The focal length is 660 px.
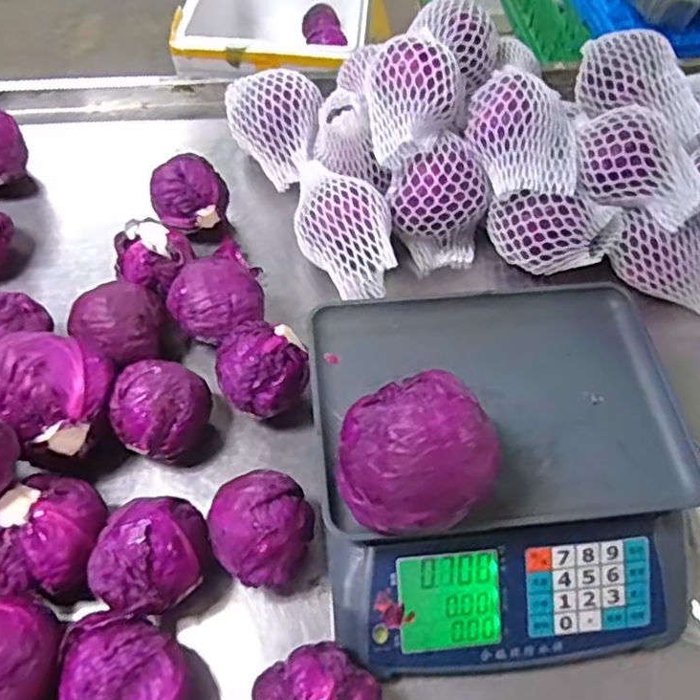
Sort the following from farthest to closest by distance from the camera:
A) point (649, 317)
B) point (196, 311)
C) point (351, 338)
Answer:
point (649, 317)
point (196, 311)
point (351, 338)

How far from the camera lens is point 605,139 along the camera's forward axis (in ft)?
2.517

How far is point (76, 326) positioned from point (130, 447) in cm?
14.7

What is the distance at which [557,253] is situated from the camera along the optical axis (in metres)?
0.810

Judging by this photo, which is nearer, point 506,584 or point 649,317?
point 506,584

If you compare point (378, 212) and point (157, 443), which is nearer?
point (157, 443)

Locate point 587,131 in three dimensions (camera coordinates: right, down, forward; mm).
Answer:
(285, -262, 791)

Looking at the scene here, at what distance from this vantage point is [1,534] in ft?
1.867

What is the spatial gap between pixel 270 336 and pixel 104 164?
0.512 metres

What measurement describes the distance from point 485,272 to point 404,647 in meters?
0.500

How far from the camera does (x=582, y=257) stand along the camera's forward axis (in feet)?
2.671

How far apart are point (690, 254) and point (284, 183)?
52.1 centimetres

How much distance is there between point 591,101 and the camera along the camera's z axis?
859 millimetres

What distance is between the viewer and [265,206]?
3.003ft

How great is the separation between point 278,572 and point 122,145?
73.4 centimetres

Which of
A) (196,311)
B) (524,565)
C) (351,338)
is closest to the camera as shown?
(524,565)

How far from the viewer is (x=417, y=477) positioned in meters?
0.473

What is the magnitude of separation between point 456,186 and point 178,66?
953 millimetres

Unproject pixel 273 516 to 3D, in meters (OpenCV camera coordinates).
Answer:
(-0.067, 0.145, 0.581)

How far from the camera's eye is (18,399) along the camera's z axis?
2.015 ft

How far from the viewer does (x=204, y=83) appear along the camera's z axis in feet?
3.377

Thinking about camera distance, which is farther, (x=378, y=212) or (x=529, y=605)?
(x=378, y=212)

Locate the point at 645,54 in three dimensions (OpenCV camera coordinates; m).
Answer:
(0.366, -0.367, 0.815)
